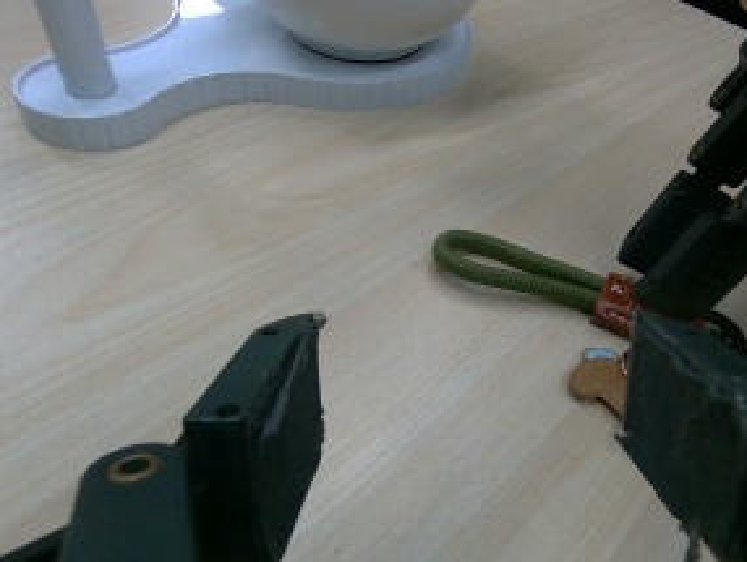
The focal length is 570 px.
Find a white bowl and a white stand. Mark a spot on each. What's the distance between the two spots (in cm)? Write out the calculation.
White bowl: at (353, 30), depth ≈ 26.1 cm
White stand: at (103, 98), depth ≈ 23.9 cm
Gap across the image ≈ 11.1 cm
Depth gap = 26.1 - 23.9 = 2.2 cm
Straight-line distance = sqrt(gap across the image^2 + depth gap^2) = sqrt(11.1^2 + 2.2^2) = 11.3 cm
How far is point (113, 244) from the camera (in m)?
0.203
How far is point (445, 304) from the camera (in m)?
0.209
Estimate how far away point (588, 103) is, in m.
0.331
